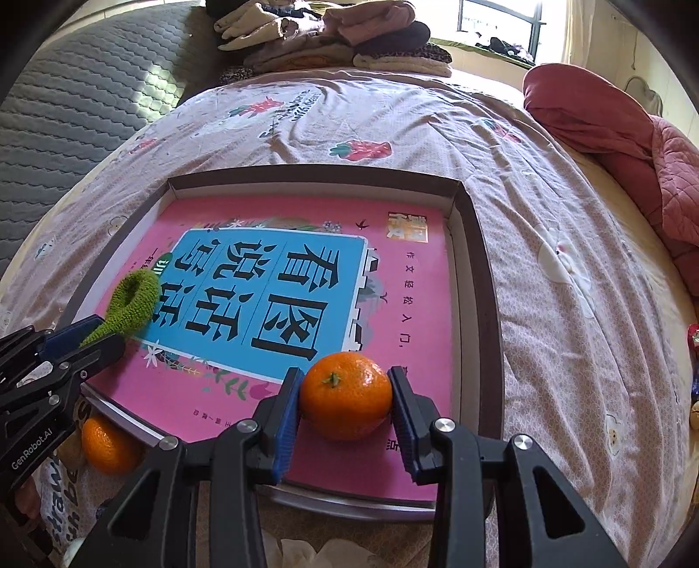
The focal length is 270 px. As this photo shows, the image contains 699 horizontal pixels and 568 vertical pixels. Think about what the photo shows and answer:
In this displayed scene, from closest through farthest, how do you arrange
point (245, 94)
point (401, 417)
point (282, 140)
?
point (401, 417), point (282, 140), point (245, 94)

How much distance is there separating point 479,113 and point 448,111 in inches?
2.92

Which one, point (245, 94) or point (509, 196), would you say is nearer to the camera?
point (509, 196)

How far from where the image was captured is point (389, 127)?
1.030ft

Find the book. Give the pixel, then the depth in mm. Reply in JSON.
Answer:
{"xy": [271, 284], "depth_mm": 169}

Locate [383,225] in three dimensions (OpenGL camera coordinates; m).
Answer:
(0.028, 0.061, -0.197)

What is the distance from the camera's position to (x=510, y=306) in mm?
157

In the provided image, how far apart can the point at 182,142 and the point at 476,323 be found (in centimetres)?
50.6

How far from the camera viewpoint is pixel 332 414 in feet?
0.296

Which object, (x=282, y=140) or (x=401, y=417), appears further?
(x=282, y=140)

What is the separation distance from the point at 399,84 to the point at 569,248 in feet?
1.788

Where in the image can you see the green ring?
(130, 301)

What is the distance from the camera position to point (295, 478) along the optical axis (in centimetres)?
10.4

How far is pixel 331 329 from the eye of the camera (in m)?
0.149

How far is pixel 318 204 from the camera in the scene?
0.214 m

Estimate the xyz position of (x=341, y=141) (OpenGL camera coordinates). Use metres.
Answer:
(-0.007, 0.208, -0.293)

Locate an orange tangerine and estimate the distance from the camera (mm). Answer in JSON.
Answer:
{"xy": [344, 395], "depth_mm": 91}

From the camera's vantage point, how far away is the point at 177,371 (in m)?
0.134

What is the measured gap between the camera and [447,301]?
15.5 cm

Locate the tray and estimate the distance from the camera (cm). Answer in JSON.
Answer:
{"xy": [475, 244], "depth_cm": 15.4}

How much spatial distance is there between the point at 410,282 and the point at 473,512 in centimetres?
13.9
